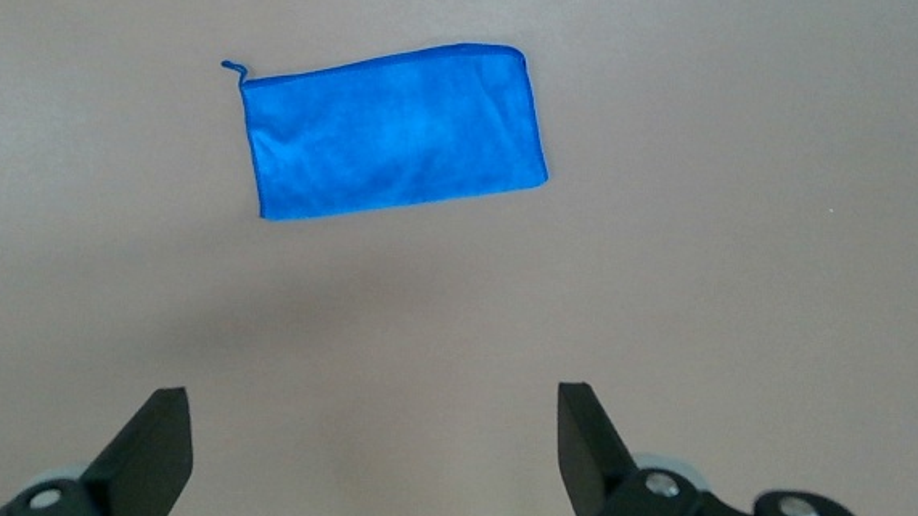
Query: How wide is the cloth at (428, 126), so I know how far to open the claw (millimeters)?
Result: approximately 150 mm
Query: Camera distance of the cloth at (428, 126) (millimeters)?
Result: approximately 631 mm
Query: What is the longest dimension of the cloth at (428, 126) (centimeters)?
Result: approximately 29.0 cm
